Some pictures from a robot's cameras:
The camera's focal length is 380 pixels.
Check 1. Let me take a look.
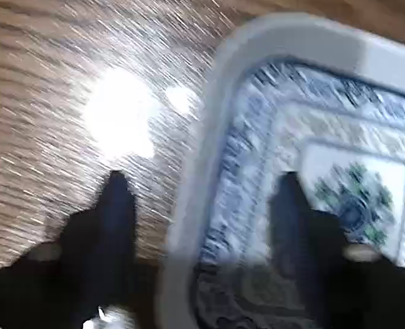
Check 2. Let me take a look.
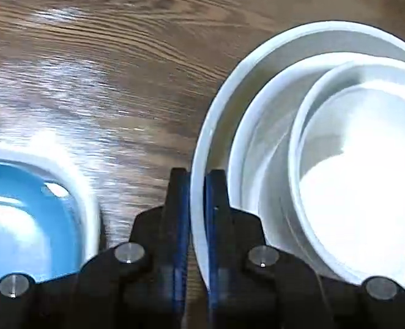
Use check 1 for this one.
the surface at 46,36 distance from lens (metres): 0.14
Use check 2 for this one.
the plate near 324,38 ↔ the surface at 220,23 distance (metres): 0.18
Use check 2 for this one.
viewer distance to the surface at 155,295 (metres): 0.08
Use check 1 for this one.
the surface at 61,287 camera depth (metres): 0.08
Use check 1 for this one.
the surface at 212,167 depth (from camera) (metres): 0.15
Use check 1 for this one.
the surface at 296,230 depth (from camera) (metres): 0.10
